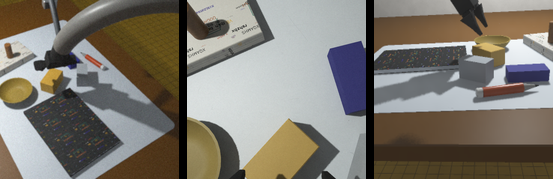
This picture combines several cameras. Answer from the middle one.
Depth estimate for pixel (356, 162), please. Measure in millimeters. 222 mm
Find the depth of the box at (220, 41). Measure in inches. 10.3 in
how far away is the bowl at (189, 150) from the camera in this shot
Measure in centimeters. 25.3 cm
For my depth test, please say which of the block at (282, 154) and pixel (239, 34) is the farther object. pixel (239, 34)
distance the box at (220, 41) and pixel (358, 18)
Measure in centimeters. 18.2 cm
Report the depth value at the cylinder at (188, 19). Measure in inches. 8.8 in
